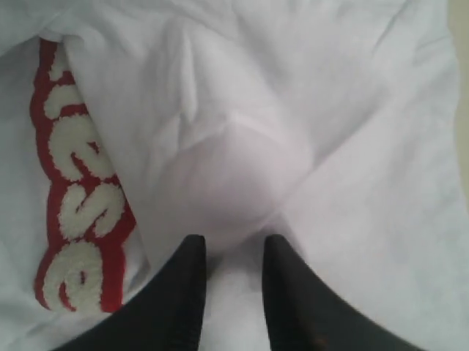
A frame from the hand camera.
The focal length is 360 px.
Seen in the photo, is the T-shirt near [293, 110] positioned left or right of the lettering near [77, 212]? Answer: right
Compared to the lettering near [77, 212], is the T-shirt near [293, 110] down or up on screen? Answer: up
